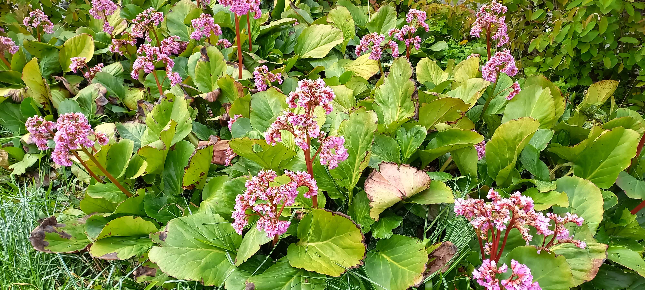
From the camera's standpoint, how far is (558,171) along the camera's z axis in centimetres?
219

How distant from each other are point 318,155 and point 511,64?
1319 millimetres

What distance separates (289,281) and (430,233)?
754 mm

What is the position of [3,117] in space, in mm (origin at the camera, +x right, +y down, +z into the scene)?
(-2322, -198, 2762)

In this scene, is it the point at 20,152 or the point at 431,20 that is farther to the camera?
the point at 431,20

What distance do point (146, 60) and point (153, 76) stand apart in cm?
39

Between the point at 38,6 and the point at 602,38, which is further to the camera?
the point at 38,6

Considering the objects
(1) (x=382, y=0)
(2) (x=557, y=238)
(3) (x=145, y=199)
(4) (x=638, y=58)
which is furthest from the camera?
(1) (x=382, y=0)

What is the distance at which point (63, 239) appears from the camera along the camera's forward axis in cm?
185

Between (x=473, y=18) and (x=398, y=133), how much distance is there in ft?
6.91

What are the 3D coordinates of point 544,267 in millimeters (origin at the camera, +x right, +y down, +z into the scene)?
(826, 454, 1412)

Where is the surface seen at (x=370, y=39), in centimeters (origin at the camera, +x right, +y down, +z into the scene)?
(36, -78, 282)

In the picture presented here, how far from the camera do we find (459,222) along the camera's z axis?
5.77ft

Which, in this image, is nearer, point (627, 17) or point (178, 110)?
point (178, 110)

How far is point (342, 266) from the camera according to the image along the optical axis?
151 centimetres

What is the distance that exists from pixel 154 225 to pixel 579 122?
2485 mm

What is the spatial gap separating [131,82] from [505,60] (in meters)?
2.97

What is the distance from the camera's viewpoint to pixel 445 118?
7.04ft

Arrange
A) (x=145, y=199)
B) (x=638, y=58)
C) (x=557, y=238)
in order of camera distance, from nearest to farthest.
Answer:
(x=557, y=238) → (x=145, y=199) → (x=638, y=58)

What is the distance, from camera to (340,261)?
5.04 feet

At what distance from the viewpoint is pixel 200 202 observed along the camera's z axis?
2.15 m

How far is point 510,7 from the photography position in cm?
313

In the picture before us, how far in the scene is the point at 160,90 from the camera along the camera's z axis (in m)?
2.68
